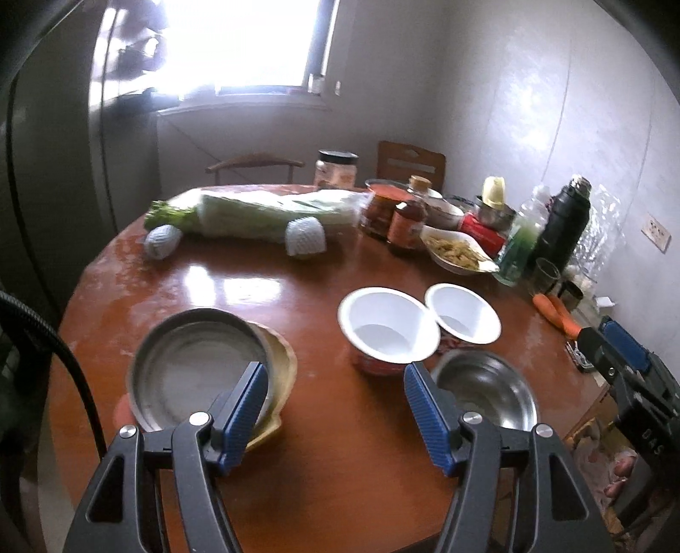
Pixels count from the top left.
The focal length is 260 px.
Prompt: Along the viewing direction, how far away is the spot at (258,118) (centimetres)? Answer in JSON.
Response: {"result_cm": 113.7}

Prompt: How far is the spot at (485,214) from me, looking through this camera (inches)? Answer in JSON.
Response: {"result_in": 21.3}

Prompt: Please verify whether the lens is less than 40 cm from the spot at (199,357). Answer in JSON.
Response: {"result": true}

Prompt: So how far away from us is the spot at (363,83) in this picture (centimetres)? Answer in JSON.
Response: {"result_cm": 115.4}

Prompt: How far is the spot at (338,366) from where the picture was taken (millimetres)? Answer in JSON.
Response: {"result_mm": 276}

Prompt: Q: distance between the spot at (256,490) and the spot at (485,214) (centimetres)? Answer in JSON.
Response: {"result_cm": 65.0}

